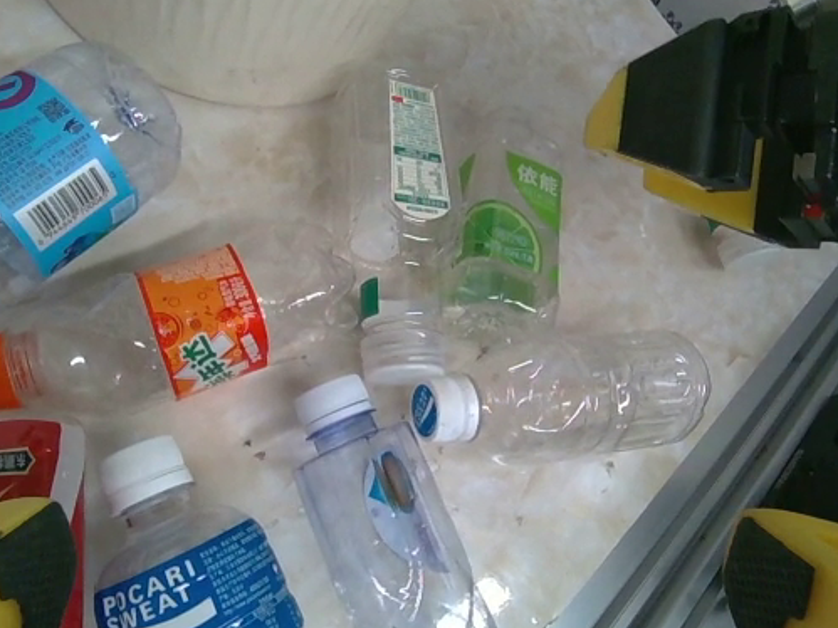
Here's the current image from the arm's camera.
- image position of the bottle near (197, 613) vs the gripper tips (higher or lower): Lower.
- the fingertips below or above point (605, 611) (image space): Above.
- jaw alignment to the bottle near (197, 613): 6cm left / 11cm down.
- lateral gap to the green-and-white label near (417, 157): 1cm right.
